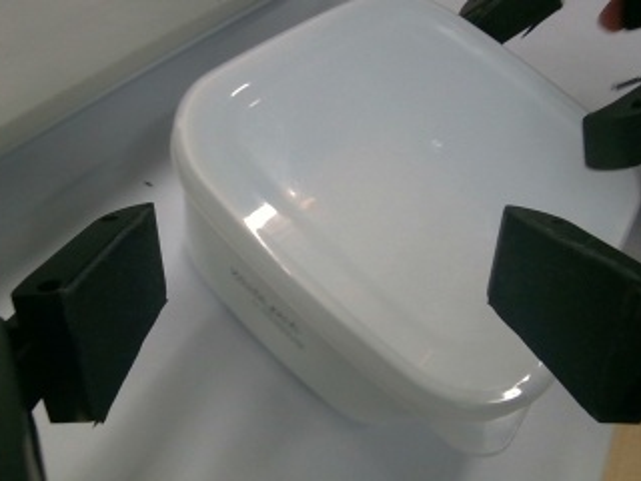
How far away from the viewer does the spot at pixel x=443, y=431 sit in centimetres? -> approximately 15.3 cm
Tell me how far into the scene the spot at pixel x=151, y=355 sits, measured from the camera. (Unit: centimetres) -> approximately 13.7 cm
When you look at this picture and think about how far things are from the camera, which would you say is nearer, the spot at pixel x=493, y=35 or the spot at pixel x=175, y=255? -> the spot at pixel x=175, y=255
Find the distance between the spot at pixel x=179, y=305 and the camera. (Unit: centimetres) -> approximately 14.7 cm
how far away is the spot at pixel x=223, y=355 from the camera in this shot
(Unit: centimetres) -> approximately 14.3 cm
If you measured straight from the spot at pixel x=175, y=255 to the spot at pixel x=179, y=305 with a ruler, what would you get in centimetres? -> approximately 1.9 cm
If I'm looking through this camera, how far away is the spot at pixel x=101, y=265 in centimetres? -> approximately 7.6 cm
